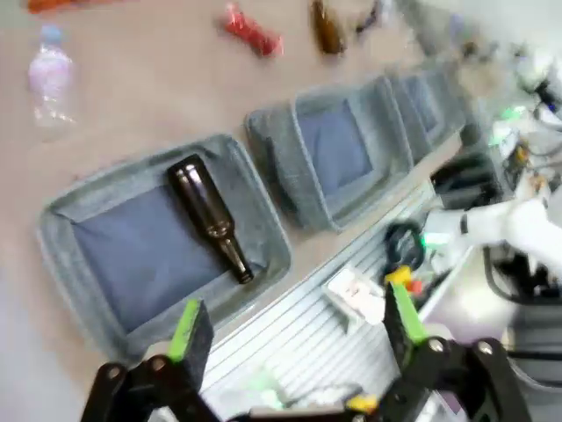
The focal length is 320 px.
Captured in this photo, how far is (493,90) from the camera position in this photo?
185.1 cm

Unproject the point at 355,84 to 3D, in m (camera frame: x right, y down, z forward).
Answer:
(0.130, -0.233, 0.524)

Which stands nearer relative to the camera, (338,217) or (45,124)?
(45,124)

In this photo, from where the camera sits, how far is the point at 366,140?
0.648 meters

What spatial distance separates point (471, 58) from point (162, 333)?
227.8 centimetres

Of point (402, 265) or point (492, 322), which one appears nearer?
point (402, 265)

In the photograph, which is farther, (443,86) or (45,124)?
(443,86)

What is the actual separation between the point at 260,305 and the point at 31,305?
1.133 ft

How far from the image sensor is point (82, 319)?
0.290 m

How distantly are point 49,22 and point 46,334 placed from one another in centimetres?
46.6

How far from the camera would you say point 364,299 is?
2.282 feet

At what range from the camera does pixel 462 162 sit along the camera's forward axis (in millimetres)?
2110

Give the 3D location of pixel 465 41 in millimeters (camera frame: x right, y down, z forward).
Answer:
(1275, -1206, 1715)

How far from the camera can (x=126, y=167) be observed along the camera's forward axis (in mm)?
334

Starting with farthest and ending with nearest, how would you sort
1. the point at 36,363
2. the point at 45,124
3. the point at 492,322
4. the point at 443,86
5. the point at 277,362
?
the point at 492,322
the point at 443,86
the point at 277,362
the point at 45,124
the point at 36,363

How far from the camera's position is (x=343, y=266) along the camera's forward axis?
758 millimetres

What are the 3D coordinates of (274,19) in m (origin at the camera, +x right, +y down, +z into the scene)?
(-0.016, -0.410, 0.580)

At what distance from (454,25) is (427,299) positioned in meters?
1.878

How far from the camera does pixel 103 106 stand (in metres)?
0.388

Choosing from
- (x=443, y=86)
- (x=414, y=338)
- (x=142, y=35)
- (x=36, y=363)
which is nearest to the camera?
(x=414, y=338)

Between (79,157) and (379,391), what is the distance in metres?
0.911

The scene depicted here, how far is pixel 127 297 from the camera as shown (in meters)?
0.381

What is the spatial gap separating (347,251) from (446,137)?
409 mm
